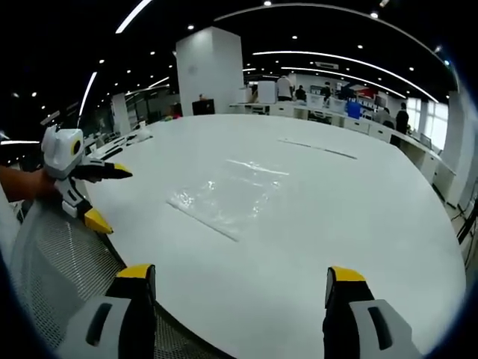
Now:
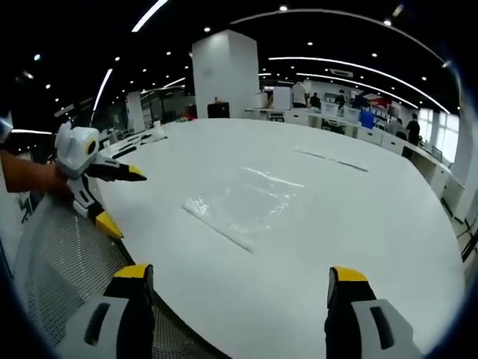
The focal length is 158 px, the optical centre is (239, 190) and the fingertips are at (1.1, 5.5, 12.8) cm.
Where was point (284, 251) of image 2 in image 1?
[272, 240]
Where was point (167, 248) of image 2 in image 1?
[155, 243]
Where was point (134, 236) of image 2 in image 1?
[122, 233]
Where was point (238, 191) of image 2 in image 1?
[223, 183]
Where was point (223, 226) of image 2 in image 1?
[208, 218]
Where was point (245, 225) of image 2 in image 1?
[230, 215]
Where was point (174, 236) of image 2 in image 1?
[160, 231]
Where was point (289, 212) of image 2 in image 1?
[275, 201]
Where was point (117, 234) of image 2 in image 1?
[107, 229]
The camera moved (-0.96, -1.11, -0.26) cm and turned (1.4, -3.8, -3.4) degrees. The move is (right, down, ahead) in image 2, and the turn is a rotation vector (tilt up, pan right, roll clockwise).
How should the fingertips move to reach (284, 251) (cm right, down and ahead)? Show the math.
Same point in image 1: (272, 240)
Lens distortion: small
Corrected for the turn = (272, 240) rotated by (-1.4, 3.8, 3.4) degrees = (280, 247)
Parallax in x = 280 - 284 = -4 px, too small to triangulate
Depth: about 20.8 cm
Right of the camera: about 6.5 cm
Down from the camera: about 8.8 cm
From the fingertips = (right, down, depth) - fingertips = (6.5, 8.8, 20.8) - (1.1, 5.5, 12.8) = (5.4, 3.3, 8.0) cm
Between the fingers? no
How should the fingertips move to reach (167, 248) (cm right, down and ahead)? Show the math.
Same point in image 1: (155, 243)
Lens distortion: too large to triangulate
Depth: about 21.4 cm
Right of the camera: about -11.1 cm
Down from the camera: about 9.0 cm
From the fingertips = (right, down, depth) - fingertips = (-11.1, 9.0, 21.4) - (1.1, 5.5, 12.8) = (-12.2, 3.5, 8.6) cm
Between the fingers? no
